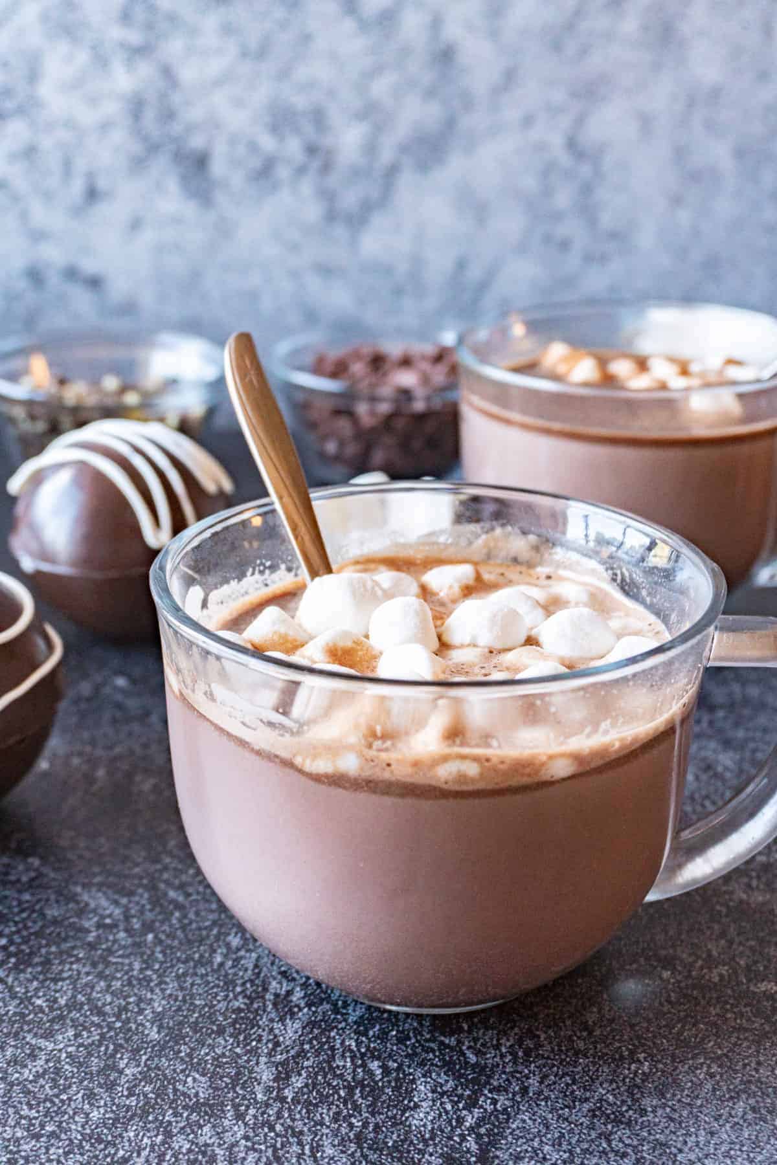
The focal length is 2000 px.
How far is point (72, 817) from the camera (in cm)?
47.1
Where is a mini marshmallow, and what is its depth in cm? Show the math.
Pixel: (339, 604)
Endpoints: (297, 614), (383, 593)
Size in the image = √((383 - 297)² + (614 - 593)²) = 89 px
Physical size ≈ 1.8 cm
Distance from the camera = focal length · physical size / size in the image = 2000 · 1.8 / 89 = 40.4 cm
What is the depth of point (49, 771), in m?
0.491
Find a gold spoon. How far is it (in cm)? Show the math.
Pixel: (272, 451)
Endpoints: (231, 337), (319, 572)
Size in the image = √((319 - 231)² + (572 - 337)²) = 251 px
Physical size ≈ 5.4 cm
Distance from the camera = focal length · physical size / size in the image = 2000 · 5.4 / 251 = 43.0 cm
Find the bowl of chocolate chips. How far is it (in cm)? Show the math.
Pixel: (368, 403)
Endpoints: (272, 378), (457, 426)
Size in the image = √((457 - 272)² + (426 - 378)²) = 191 px
Physical size ≈ 6.3 cm
Distance from the camera = focal length · physical size / size in the image = 2000 · 6.3 / 191 = 66.0 cm
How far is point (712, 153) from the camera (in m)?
0.699
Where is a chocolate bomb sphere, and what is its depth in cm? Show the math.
Pixel: (109, 516)
Endpoints: (48, 600), (171, 430)
Size in the image = √((171 - 48)² + (600 - 430)²) = 210 px
Physical size ≈ 5.7 cm
Distance from the camera = focal length · physical size / size in the image = 2000 · 5.7 / 210 = 54.3 cm
